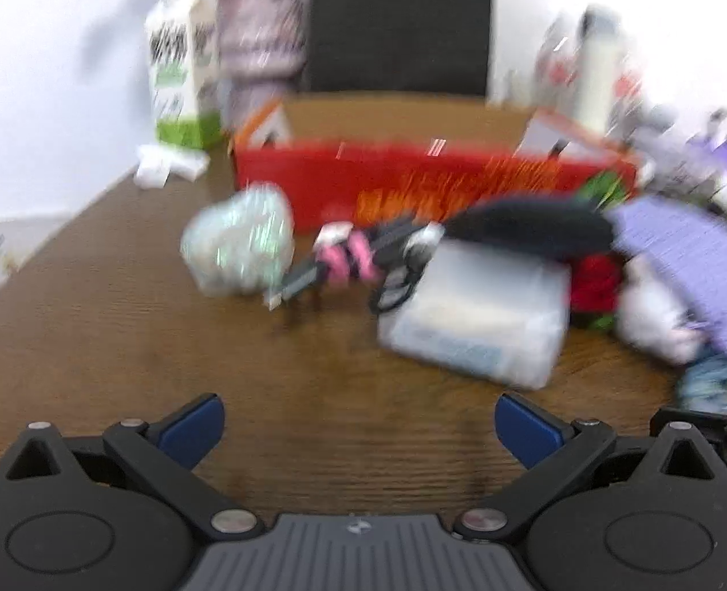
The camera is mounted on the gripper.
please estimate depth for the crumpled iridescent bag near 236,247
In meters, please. 0.221 m.
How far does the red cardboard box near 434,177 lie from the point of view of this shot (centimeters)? 29.3 cm.
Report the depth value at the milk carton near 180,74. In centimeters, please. 45.9 cm.
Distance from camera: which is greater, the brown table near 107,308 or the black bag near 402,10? The black bag.
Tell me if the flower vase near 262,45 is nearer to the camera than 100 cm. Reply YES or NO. YES.
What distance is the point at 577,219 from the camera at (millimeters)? 179 mm.
